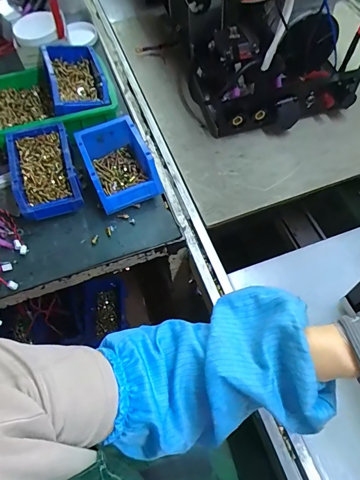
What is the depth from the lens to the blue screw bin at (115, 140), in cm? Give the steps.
Edges: (103, 123), (135, 204)
True size across the line of sight ~ 15.6 cm
Size in pixels = sqrt((135 - 103)**2 + (204 - 123)**2) = 87 px
Focal length ~ 340 px
Distance from the camera = focal length * true size / size in pixels = 340 * 15.6 / 87 = 61.0 cm
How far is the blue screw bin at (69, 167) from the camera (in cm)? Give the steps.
Edges: (31, 128), (53, 217)
True size across the line of sight ~ 16.2 cm
Size in pixels = sqrt((53 - 31)**2 + (217 - 128)**2) = 92 px
Distance from the camera = focal length * true size / size in pixels = 340 * 16.2 / 92 = 59.9 cm
